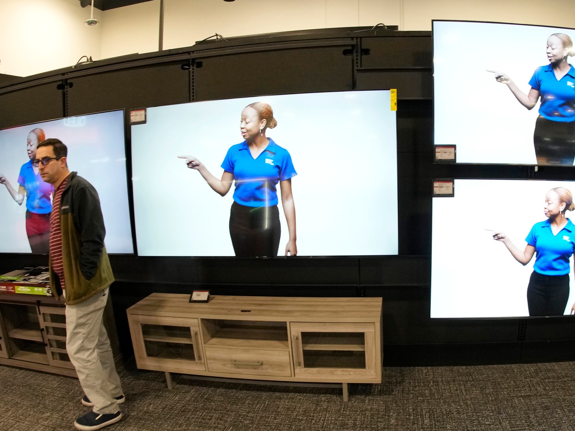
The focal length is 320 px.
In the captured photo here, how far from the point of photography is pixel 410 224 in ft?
7.14

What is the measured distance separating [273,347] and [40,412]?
1550mm

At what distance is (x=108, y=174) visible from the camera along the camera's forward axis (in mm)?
2517

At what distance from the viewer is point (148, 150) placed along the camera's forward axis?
2.39 meters

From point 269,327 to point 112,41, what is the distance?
5.24 meters

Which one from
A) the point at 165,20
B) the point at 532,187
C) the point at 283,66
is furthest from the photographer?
the point at 165,20

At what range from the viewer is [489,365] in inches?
87.6

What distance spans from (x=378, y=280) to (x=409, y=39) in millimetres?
1687

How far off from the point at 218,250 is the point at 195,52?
1490mm

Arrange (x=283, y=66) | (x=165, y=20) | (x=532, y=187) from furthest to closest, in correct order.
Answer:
(x=165, y=20)
(x=283, y=66)
(x=532, y=187)

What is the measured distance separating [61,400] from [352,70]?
3.01m

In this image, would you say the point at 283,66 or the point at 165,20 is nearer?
the point at 283,66

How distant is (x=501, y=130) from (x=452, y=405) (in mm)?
1716

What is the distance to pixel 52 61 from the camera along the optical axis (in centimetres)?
473

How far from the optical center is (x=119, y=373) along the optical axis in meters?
2.53

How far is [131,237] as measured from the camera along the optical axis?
2515mm

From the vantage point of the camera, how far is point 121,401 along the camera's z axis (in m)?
2.17

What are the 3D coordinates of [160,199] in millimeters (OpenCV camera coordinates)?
(-908, -118, 2384)

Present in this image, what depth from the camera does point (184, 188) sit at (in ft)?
7.61

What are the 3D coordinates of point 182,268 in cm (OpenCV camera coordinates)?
(-81, 41, 256)

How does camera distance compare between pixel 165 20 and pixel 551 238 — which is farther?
pixel 165 20

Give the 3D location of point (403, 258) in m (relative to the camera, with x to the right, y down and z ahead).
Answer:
(0.82, 0.30, 2.19)
